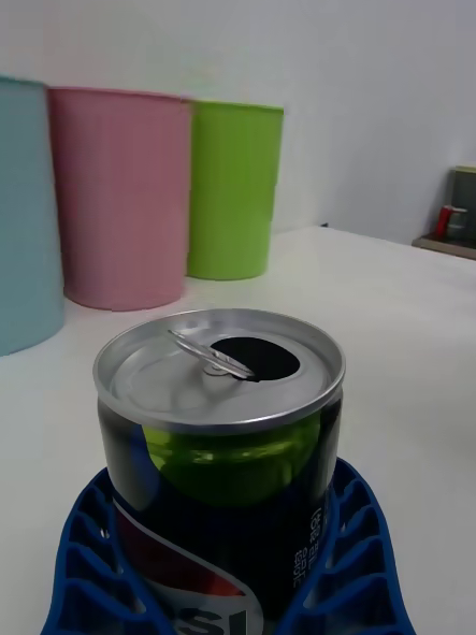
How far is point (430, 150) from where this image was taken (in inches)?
50.34

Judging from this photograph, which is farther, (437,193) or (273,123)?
(437,193)

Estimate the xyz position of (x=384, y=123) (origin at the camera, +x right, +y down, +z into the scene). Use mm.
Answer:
(354, -471, 1029)

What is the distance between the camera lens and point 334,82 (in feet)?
2.749

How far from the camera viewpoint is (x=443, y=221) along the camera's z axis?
4.971 feet

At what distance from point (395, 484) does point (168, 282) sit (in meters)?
0.324

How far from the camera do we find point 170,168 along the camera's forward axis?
43.7 cm

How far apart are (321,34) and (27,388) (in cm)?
78.2

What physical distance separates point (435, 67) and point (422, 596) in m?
1.288

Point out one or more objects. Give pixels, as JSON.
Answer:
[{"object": "can", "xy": [221, 451]}]

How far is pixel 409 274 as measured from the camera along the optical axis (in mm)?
675

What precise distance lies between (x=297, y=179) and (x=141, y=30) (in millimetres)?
415

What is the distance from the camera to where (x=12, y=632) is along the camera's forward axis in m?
0.171

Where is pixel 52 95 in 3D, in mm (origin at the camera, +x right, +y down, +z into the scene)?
(-171, -205, 385)

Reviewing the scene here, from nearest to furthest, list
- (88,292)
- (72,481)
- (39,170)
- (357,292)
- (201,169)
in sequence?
(72,481) → (39,170) → (88,292) → (201,169) → (357,292)

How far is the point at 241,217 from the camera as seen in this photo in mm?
553

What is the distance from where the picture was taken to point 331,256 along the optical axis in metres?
0.740

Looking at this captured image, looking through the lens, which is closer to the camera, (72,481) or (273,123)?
(72,481)
